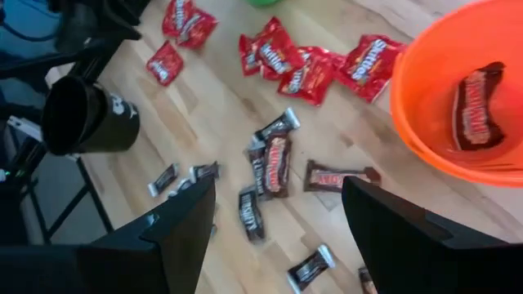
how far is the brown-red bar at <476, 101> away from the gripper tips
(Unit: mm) approx. 273 mm
